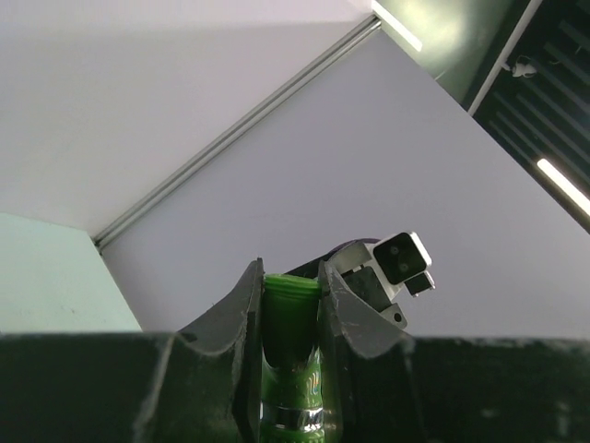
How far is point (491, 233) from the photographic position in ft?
2.639

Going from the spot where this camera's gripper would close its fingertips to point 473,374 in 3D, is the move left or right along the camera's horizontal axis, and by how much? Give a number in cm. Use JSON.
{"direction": "right", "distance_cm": 1.8}

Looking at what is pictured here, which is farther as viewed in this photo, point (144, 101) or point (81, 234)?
point (81, 234)

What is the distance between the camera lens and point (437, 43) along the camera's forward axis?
5.700 feet

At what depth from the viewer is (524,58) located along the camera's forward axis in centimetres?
207.8

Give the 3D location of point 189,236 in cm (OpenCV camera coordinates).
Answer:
(-28.3, 3.3, 93.8)

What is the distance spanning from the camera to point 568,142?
86.89 inches

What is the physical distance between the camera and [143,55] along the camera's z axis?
0.622 m

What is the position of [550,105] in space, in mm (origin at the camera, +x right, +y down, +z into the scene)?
(1522, -713, 2146)

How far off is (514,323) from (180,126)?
0.858 metres

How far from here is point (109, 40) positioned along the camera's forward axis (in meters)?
0.563

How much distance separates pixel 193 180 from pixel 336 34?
0.529m

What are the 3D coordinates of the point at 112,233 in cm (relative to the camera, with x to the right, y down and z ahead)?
(-49.8, 2.4, 96.3)

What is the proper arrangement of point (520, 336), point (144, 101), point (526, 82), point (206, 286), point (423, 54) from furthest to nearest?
point (526, 82), point (423, 54), point (206, 286), point (520, 336), point (144, 101)

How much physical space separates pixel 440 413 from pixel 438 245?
2.768ft

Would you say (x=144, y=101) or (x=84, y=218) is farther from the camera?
(x=84, y=218)

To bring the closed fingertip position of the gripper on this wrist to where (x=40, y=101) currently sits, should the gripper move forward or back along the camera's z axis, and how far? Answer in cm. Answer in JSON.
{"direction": "forward", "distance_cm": 42.2}

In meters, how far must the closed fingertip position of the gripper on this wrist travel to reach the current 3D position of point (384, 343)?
0.077

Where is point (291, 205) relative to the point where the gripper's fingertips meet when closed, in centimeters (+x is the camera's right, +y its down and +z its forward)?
(-1.4, -6.5, 75.2)

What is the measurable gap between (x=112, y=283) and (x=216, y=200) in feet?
1.047

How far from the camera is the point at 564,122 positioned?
7.020 ft

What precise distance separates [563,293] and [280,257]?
2.048 feet

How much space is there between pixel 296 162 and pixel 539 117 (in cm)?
210.1

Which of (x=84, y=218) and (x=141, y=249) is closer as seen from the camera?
(x=84, y=218)

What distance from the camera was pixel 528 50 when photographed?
203.6 cm

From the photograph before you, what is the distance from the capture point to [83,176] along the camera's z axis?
0.761 meters

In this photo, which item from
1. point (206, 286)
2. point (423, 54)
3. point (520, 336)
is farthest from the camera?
point (423, 54)
